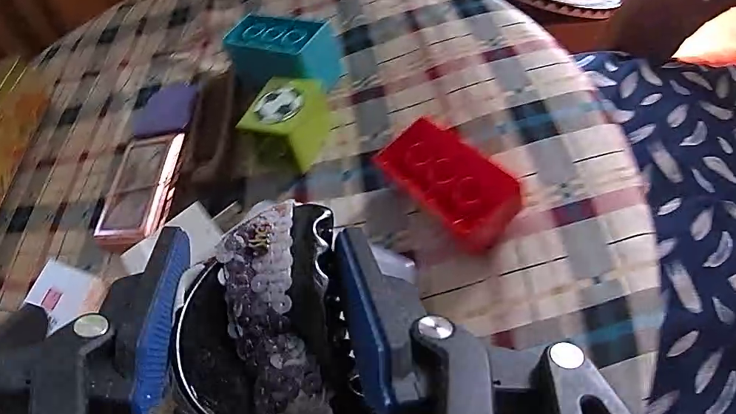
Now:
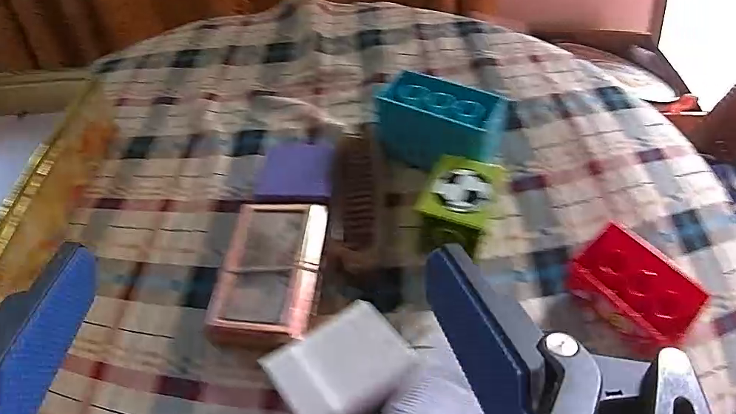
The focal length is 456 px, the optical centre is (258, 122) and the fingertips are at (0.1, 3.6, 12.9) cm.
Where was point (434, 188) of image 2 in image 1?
[256, 107]
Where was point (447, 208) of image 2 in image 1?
[261, 121]
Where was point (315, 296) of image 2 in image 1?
[166, 204]
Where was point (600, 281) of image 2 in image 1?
[404, 174]
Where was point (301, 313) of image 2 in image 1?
[153, 217]
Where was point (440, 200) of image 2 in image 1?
[257, 116]
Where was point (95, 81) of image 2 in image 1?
[26, 67]
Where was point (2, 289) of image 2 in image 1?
out of view
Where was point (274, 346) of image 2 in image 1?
[132, 244]
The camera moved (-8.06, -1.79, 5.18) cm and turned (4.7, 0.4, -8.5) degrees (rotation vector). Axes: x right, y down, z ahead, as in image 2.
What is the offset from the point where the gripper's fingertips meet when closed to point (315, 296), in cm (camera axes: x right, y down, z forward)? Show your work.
Match in image 1: (166, 204)
Lens distortion: small
With the camera's turn undone = (166, 204) rotated by (-4.7, -0.4, 8.5) degrees = (147, 228)
Parallax in x = 147 - 315 = -168 px
Pixels from centre = 147 - 258 = -111 px
Depth = (focal length * move right - pixels from centre * move ahead) / parallax = (456 * (-8.06) - (-111) * 5.18) / (-168) = (-3675.36 - (-574.98)) / (-168) = -3100.38 / (-168) = 18.5 cm
Right of the camera ~ 2.4 cm
Down from the camera ~ 7.5 cm
From the fingertips = (right, down, depth) - fingertips = (2.4, 7.5, 18.5) - (0.1, 3.6, 12.9) = (2.3, 3.9, 5.6) cm
Between the fingers? no
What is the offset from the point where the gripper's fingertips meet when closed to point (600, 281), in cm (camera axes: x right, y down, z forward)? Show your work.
Match in image 1: (404, 174)
Lens distortion: too large to triangulate
Estimated depth ~ 13.5 cm
Right of the camera ~ 13.6 cm
Down from the camera ~ 6.3 cm
From the fingertips = (right, down, depth) - fingertips = (13.6, 6.3, 13.5) - (0.1, 3.6, 12.9) = (13.5, 2.7, 0.6) cm
Between the fingers? no
